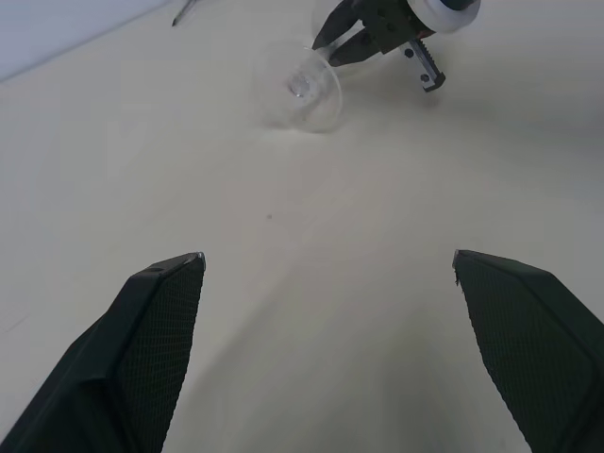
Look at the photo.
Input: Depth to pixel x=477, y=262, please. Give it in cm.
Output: 9.1
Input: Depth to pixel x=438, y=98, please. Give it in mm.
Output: 278
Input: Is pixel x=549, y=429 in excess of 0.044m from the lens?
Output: yes
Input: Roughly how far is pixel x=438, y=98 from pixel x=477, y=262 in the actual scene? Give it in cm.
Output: 22.3
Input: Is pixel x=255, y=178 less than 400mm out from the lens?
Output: yes
